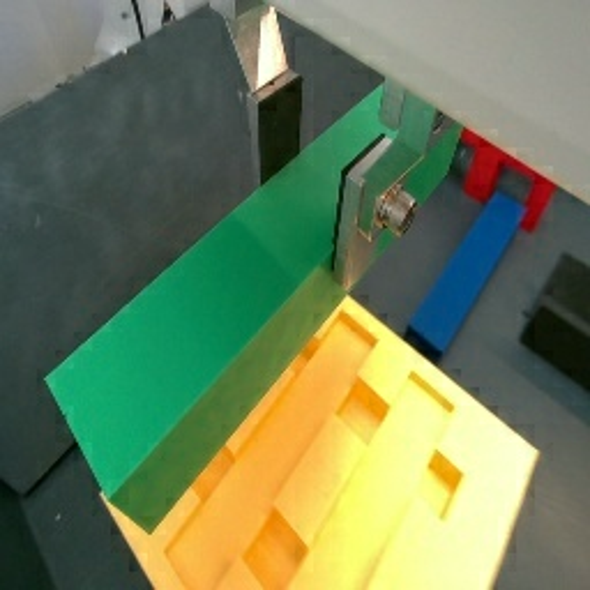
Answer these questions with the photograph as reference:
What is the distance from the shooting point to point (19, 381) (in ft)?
0.998

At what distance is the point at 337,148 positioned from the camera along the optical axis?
155mm

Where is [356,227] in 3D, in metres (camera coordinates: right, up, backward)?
(0.022, 0.017, -0.115)

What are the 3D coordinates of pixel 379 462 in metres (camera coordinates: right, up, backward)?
(0.069, -0.094, -0.274)

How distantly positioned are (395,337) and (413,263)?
0.137m

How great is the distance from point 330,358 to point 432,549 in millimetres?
132

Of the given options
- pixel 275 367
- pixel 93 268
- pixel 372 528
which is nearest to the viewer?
pixel 275 367

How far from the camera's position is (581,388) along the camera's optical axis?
345 mm

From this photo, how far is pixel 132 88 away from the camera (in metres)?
0.359

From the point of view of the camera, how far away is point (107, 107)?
1.137 ft

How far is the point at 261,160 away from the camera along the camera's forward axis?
141mm

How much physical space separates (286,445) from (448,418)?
0.131m

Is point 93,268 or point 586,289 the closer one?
point 93,268

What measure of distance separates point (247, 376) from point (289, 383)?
0.613 ft

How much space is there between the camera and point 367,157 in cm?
10.9

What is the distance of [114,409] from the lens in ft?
0.327

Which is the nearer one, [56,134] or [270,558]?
[270,558]

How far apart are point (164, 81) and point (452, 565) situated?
409 millimetres

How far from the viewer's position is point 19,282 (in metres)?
0.306

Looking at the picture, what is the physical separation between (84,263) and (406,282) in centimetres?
33.6

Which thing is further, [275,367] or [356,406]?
[356,406]

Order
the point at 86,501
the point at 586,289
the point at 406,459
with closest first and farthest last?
1. the point at 406,459
2. the point at 86,501
3. the point at 586,289

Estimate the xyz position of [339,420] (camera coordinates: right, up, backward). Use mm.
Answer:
(40, -72, -281)
